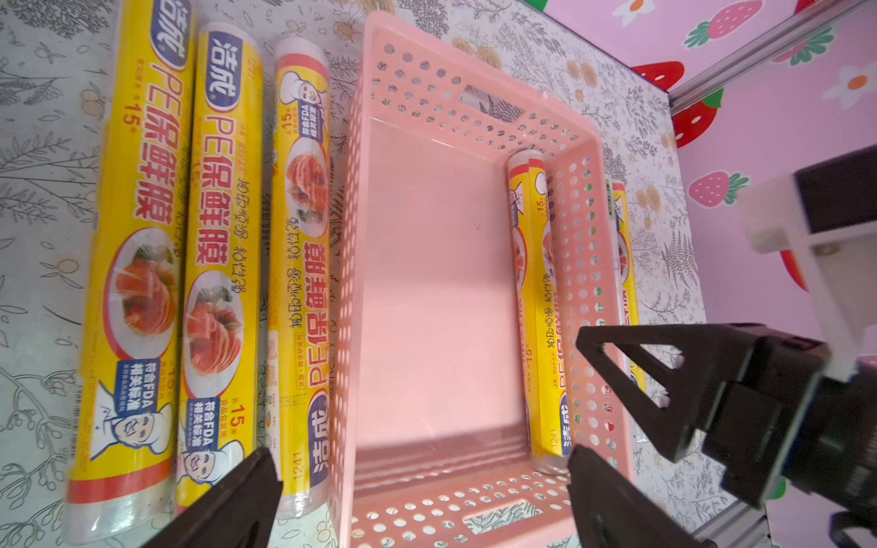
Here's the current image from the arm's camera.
Along the gripper's own axes, the pink basket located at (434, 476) is offset from the fingertips by 0cm right, 17cm down and 10cm forward.
Projected onto the approach axis, the distance from the fingertips to the roll located at (297, 406) comes to 8cm.
The lateral shift required before the jaws line up with the roll located at (297, 406) is 8cm left.
